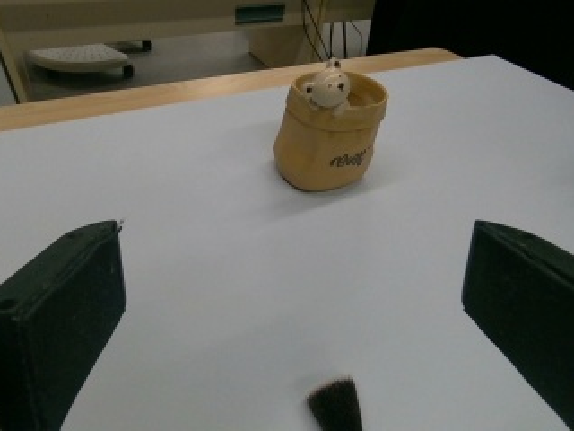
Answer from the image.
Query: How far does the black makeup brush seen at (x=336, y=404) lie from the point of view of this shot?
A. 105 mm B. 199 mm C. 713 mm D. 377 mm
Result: B
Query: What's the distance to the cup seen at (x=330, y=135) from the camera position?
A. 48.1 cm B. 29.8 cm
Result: B
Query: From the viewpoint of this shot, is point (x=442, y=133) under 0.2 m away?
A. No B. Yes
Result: A
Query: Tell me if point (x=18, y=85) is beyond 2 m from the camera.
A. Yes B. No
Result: B
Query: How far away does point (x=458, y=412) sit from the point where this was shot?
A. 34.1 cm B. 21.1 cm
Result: B
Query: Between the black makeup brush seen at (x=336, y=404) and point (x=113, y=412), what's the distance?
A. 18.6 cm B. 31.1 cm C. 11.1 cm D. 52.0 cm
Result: C
